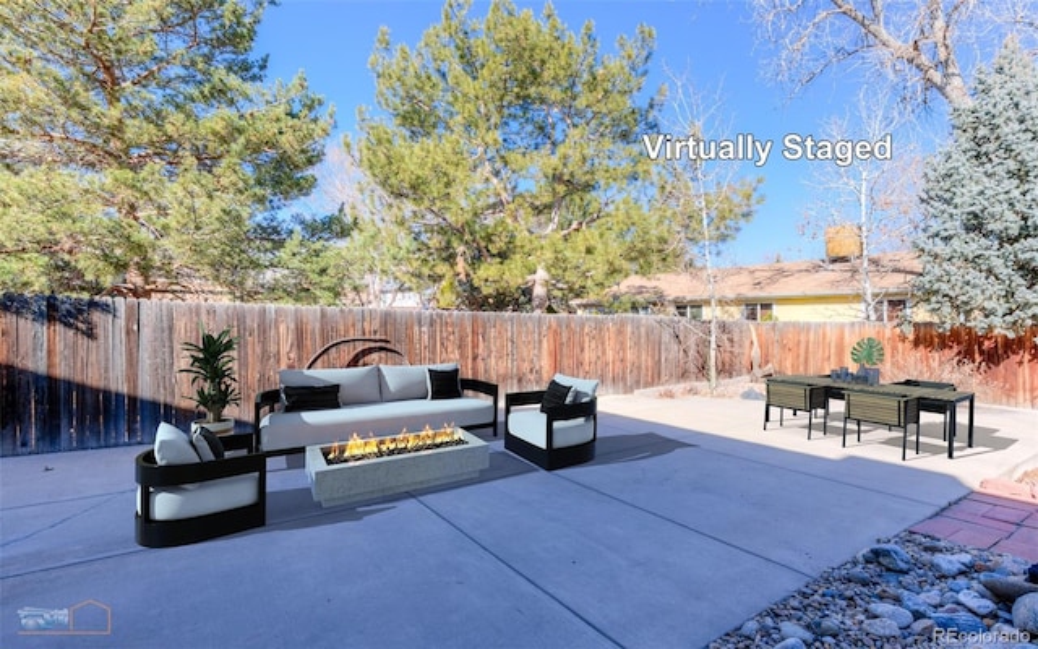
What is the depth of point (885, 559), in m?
2.844
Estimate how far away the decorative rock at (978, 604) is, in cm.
240.2
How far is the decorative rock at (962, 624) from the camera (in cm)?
223.4
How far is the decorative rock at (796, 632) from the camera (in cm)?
216.8
